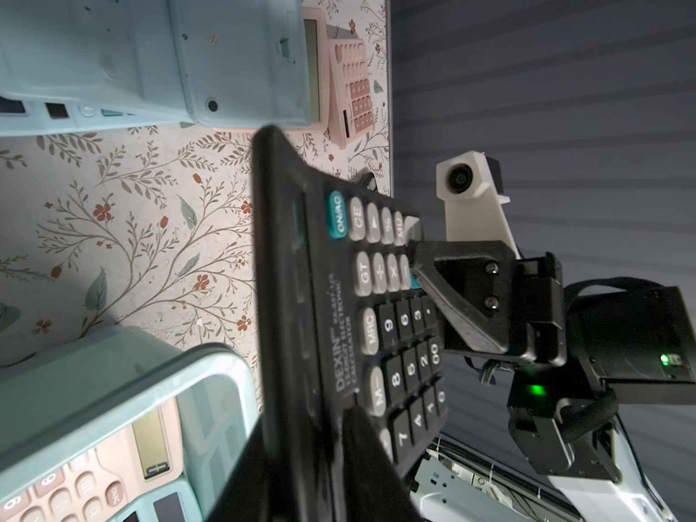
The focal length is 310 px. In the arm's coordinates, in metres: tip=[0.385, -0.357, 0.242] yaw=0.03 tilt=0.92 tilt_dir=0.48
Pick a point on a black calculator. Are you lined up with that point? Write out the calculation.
Black calculator: at (346, 312)
Spot straight below the gripper: (91, 297)
Gap right in the image ≈ 0.019 m
Gap up in the image ≈ 0.029 m, ignoring height (the point only appears below the landing spot because of the viewpoint)
Image right, in the arm's axes = (cos(yaw), sin(yaw)) = (cos(0.03), sin(0.03)) = (1.000, 0.030)
Image up, in the arm's axes = (-sin(yaw), cos(yaw)) = (-0.030, 1.000)
Move = gap right × image right + gap up × image up = 0.019 × (1.000, 0.030) + 0.029 × (-0.030, 1.000) = (0.018, 0.030) m
Target = tip + move = (0.385, -0.357) + (0.018, 0.030) = (0.403, -0.327) m
Distance to move = √(0.018² + 0.030²) = 0.035 m
Lined up (within 0.02 m)? 0.035 ≥ 0.02, so no
